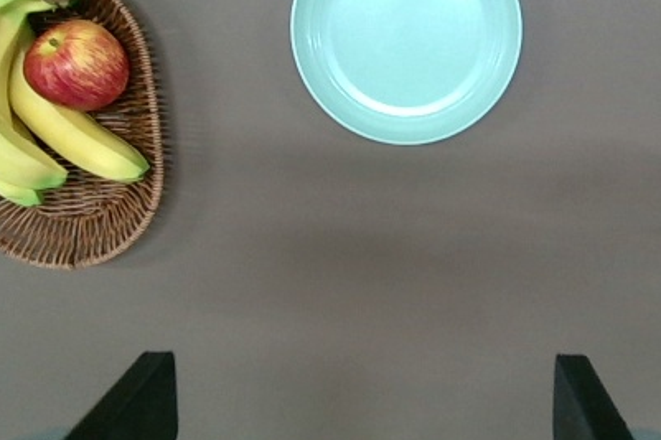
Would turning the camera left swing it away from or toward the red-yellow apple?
toward
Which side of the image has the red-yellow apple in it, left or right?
left
